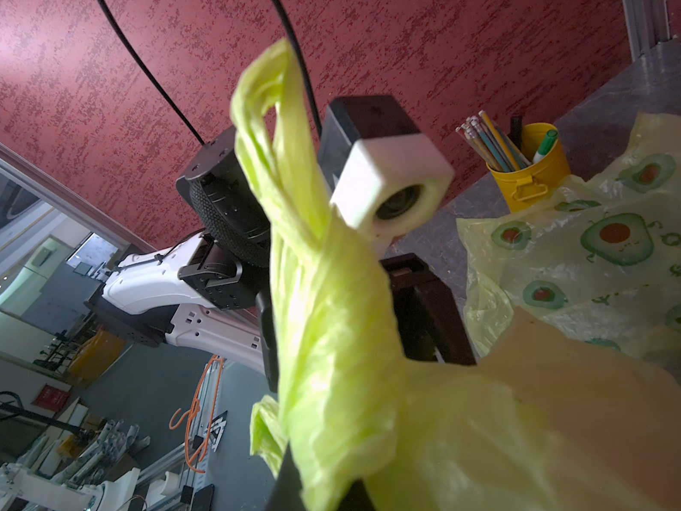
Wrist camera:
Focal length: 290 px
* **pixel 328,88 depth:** 542 mm
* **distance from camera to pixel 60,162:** 524 mm
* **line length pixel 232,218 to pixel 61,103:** 573 mm
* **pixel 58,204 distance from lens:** 541 mm
